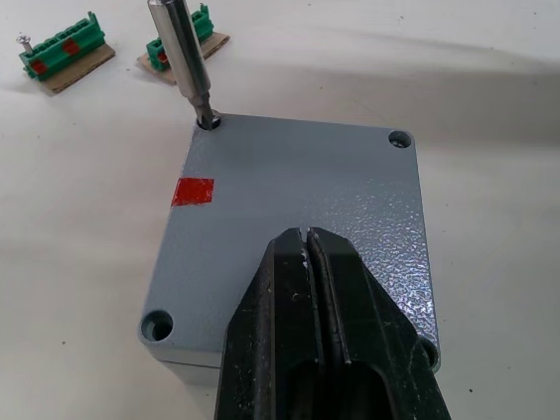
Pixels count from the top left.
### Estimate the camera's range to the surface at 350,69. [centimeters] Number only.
23.1

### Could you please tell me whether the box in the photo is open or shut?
The box is shut, with its cover in place.

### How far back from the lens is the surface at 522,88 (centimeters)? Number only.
23.3

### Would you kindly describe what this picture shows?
A grey box with a red mark sits on a white surface below a dark gripper, with a metal driver-like tool at one corner hole and two green connector-like parts on brown pieces behind it.

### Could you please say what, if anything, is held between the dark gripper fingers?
Nothing is visible between the gripper fingers.

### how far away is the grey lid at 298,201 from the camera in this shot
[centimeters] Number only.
10.9

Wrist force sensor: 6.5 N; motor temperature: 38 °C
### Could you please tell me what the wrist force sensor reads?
It reads 6.5 N.

